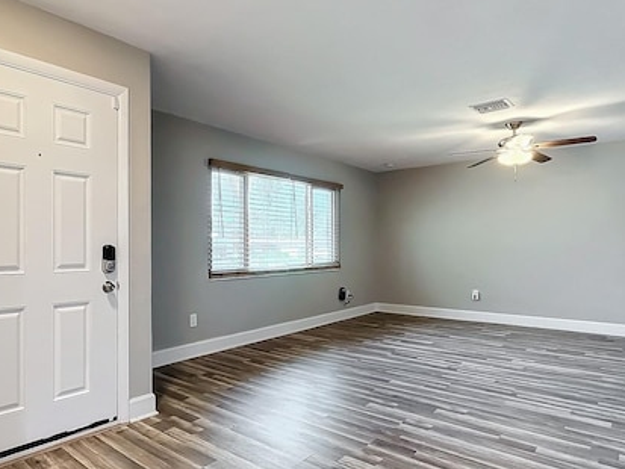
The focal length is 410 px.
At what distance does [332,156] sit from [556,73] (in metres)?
3.17

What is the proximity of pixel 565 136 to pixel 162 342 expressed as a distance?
5367 millimetres

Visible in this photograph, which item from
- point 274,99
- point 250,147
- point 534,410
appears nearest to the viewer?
point 534,410

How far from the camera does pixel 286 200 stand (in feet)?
18.4

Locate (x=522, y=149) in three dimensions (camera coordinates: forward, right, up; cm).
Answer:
(490, 218, 88)

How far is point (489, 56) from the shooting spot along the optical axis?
3.22 meters

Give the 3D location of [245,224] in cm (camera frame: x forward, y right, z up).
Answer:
(489, -84, 11)

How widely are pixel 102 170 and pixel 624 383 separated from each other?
452cm

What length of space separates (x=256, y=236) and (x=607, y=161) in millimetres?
4673

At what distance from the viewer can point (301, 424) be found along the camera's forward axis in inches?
104

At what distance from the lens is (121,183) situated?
8.29 ft

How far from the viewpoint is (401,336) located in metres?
5.53

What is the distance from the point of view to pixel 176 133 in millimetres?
4117

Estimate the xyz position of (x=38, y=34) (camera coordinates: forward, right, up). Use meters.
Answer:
(2.19, -1.57, 1.14)

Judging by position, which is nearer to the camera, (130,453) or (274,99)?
(130,453)

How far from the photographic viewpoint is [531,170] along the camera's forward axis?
6.50 meters

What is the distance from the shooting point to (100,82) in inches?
96.8

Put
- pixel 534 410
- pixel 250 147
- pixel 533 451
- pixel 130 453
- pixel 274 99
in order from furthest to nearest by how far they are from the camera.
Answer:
pixel 250 147 > pixel 274 99 > pixel 534 410 > pixel 533 451 > pixel 130 453

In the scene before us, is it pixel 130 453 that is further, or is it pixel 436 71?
pixel 436 71

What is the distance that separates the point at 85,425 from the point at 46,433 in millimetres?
235

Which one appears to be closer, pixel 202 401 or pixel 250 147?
pixel 202 401

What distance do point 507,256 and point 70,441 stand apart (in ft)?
20.4

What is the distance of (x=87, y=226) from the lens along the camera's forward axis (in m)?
2.34
